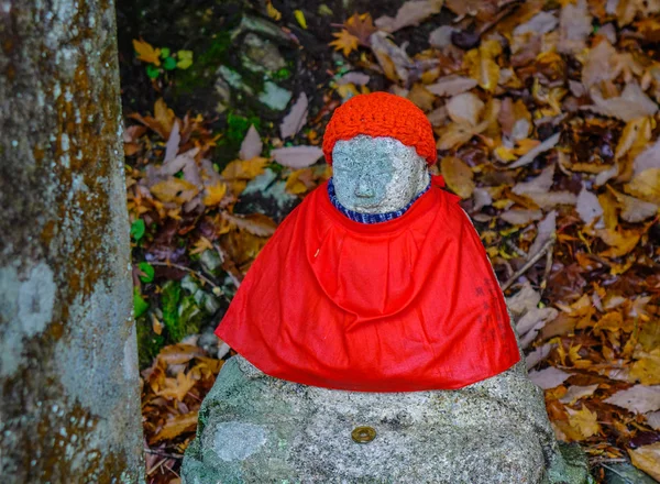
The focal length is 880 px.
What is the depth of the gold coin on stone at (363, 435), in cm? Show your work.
Edge pixels: (351, 434), (376, 434)
Real size ≈ 7.0 cm
Apparent size = 376 − 351 = 25 px
Depth = focal length × real size ÷ apparent size = 880 × 7.0 ÷ 25 = 246.4 cm
